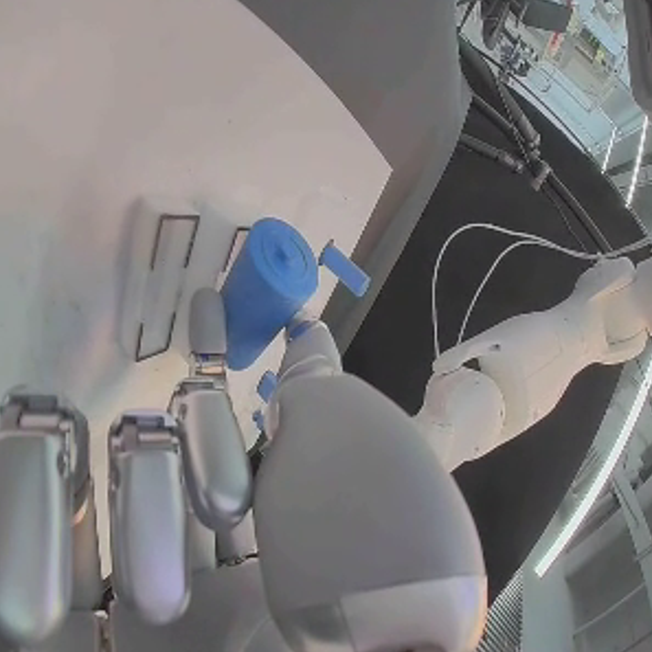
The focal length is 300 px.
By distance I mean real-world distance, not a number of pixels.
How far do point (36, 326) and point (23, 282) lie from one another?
0.016m

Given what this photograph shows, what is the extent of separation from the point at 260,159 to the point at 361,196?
6.28 inches

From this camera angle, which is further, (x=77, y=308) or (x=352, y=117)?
(x=352, y=117)

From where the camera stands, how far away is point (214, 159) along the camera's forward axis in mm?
114

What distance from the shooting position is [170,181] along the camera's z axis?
0.326ft

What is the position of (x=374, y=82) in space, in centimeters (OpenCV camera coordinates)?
(4.1, -14.2, 19.5)

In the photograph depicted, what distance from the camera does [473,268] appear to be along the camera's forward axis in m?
0.662

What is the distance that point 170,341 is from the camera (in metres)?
0.125

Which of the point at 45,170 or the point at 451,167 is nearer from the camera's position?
the point at 45,170

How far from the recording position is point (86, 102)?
5.8cm

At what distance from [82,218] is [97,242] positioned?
0.41 inches

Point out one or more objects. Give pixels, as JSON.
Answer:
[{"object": "blue cylinder", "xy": [264, 286]}]

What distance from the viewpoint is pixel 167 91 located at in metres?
0.081

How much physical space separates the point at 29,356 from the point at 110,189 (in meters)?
0.057

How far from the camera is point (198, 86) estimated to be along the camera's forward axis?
0.090m

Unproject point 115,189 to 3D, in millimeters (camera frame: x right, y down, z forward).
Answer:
(-68, -40, 80)

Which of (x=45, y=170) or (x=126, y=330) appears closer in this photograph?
(x=45, y=170)

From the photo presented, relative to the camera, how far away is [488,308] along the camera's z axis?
2.141ft
